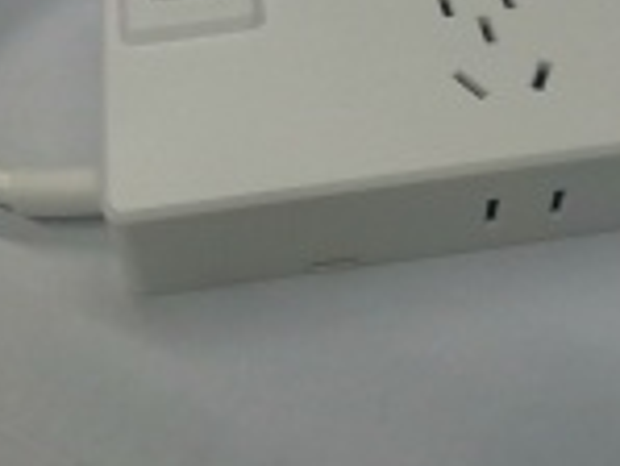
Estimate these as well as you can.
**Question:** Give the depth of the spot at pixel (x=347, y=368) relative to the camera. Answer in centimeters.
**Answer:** ~16.6 centimeters.

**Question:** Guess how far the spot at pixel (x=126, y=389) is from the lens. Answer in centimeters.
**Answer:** ~16.5 centimeters.

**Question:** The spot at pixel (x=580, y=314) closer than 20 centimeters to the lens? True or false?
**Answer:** True.

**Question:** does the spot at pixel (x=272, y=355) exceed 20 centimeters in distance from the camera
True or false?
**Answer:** False.

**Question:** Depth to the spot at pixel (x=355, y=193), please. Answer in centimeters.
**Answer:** ~16.2 centimeters.

